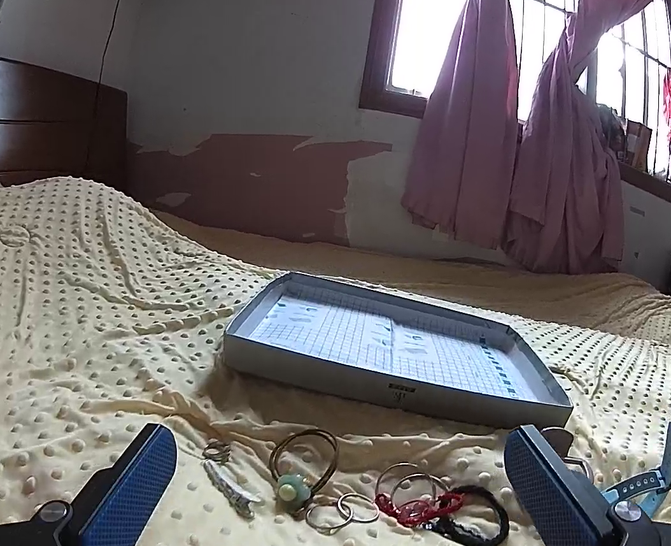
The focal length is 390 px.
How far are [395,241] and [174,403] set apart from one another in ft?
3.72

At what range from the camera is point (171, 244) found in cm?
64.4

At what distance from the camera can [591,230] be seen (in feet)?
4.08

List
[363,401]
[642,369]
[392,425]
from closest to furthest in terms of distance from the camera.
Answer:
[392,425], [363,401], [642,369]

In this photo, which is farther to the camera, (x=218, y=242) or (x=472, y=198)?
(x=472, y=198)

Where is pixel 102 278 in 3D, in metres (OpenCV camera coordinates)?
(-0.313, -0.001, 0.462)

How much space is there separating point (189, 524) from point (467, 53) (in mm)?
1425

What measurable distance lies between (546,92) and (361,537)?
1500mm

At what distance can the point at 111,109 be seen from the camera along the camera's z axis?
43.19 inches

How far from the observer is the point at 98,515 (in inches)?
2.29

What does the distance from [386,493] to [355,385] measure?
0.10m

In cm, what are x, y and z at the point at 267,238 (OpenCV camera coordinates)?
(-22.2, -11.4, 126.8)

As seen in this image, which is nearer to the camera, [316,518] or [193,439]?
[316,518]

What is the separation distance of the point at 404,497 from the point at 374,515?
3.3 centimetres

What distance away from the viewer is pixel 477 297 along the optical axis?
42.08 inches

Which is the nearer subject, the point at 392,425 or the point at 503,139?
the point at 392,425

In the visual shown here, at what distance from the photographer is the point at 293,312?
49.1 cm

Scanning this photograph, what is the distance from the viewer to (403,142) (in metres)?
1.27

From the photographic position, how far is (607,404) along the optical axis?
0.39 m

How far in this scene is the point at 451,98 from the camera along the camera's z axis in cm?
117.1

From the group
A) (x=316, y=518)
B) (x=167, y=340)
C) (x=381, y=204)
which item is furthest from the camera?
(x=381, y=204)

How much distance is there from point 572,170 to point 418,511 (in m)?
1.39

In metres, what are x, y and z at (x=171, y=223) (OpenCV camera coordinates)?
(-0.502, -0.161, 1.131)
